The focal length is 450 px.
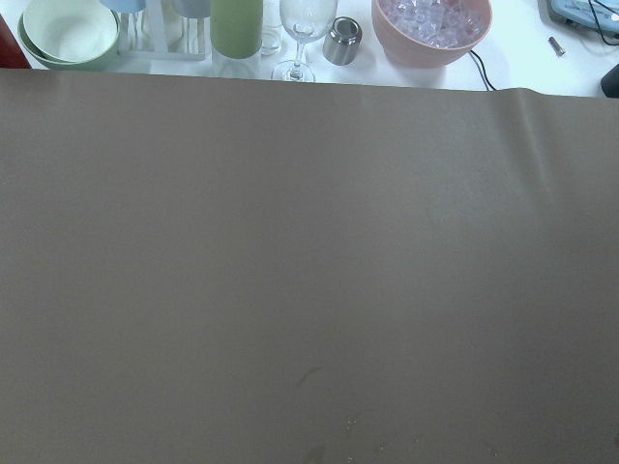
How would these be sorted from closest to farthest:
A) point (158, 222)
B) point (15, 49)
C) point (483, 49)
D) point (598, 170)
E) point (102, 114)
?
point (158, 222) < point (102, 114) < point (15, 49) < point (598, 170) < point (483, 49)

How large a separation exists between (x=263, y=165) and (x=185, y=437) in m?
0.310

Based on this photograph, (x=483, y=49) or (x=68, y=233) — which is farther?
(x=483, y=49)

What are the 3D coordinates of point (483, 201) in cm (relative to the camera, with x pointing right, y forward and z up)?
(22.5, 58.4, 4.3)

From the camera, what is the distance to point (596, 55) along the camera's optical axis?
866mm

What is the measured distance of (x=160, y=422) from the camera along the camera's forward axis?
434mm

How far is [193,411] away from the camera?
0.442m

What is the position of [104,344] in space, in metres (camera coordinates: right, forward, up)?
(-0.205, 0.450, -0.110)

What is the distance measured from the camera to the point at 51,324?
448 mm

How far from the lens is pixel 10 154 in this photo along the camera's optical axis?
502 millimetres

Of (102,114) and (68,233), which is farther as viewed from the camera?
(102,114)

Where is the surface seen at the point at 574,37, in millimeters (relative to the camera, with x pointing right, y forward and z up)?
(518, 874, 386)

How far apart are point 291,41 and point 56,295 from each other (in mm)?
525

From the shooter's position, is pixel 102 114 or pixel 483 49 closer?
pixel 102 114

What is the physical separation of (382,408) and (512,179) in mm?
349

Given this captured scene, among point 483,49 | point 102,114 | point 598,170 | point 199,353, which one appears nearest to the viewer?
point 199,353

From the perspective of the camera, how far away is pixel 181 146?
0.541m

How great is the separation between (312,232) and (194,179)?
152 millimetres

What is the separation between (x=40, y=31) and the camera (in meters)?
0.622

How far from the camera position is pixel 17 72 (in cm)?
54.0

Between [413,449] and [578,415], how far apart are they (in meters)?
0.202

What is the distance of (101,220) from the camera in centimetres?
49.3

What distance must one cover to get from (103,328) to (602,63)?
969 mm
